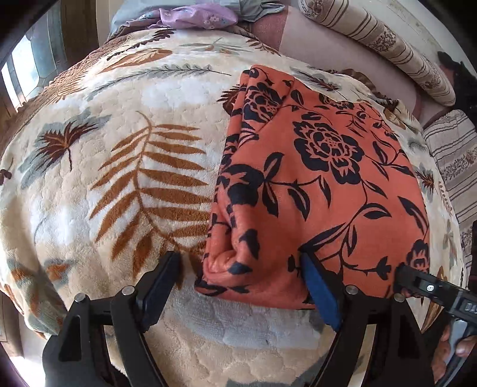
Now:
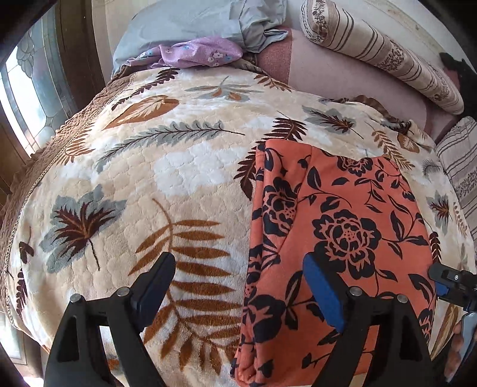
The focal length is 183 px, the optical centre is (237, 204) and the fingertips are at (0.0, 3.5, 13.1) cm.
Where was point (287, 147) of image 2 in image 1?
[272, 70]
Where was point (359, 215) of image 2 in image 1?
[340, 132]
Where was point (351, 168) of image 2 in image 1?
[332, 103]
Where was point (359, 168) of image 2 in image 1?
[340, 104]
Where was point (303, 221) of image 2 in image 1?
[284, 119]
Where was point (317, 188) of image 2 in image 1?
[300, 104]
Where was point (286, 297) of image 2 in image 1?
[265, 170]
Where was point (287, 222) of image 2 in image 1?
[267, 114]
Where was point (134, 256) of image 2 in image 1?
[108, 153]
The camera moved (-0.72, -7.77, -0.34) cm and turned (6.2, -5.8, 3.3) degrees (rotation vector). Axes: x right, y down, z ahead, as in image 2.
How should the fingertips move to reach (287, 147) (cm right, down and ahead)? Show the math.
Match in image 1: (272, 70)
Lens distortion: too large to triangulate
Estimated depth: about 18.8 cm
Right of the camera: about 5.4 cm
Down from the camera: about -6.2 cm
Offset = (right, down, depth) - fingertips = (5.4, -6.2, 18.8) - (0.0, 3.5, 13.1) = (5.4, -9.7, 5.7) cm
Is that point where the fingertips would close? no
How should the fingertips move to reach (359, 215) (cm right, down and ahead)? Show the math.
Match in image 1: (340, 132)
Lens distortion: too large to triangulate
Estimated depth: about 15.5 cm
Right of the camera: about 12.2 cm
Down from the camera: about 1.1 cm
Offset = (right, down, depth) - fingertips = (12.2, 1.1, 15.5) - (0.0, 3.5, 13.1) = (12.2, -2.4, 2.4) cm
Is that point where the fingertips would close? no
